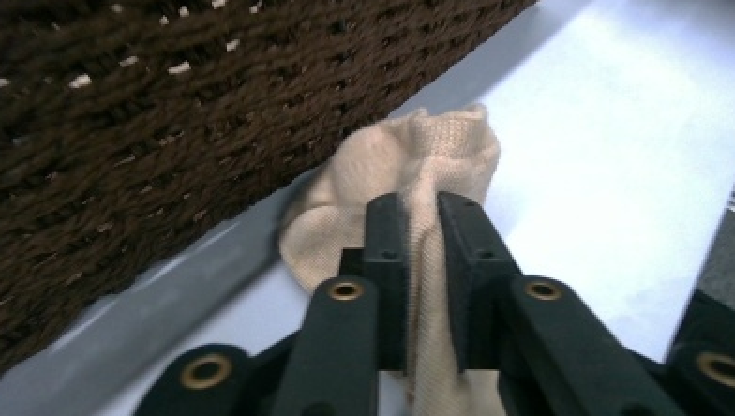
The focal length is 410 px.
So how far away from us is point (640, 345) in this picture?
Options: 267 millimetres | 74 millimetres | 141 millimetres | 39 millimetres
141 millimetres
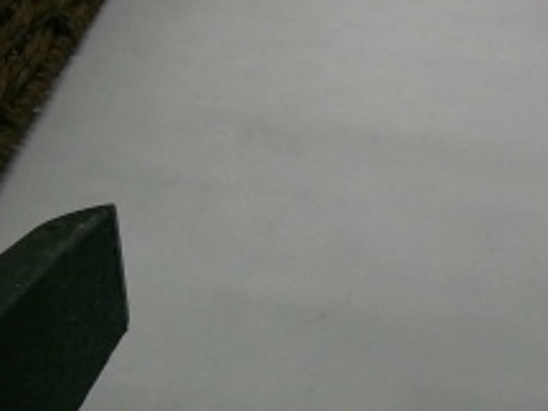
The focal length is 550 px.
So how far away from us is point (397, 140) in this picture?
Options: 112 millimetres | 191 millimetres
191 millimetres
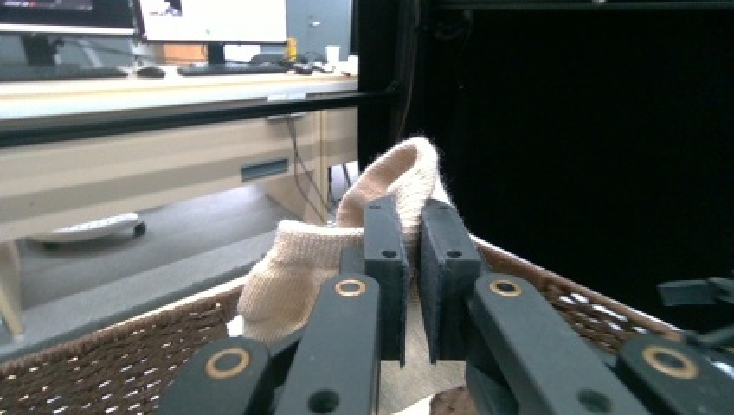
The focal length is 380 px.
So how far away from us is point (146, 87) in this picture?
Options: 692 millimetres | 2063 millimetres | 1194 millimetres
1194 millimetres
